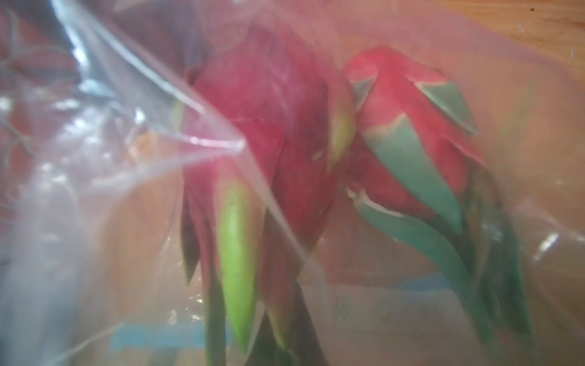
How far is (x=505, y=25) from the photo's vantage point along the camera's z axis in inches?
9.16

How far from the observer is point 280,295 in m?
0.083

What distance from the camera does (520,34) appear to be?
0.217 meters

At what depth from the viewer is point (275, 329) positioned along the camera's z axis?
68mm
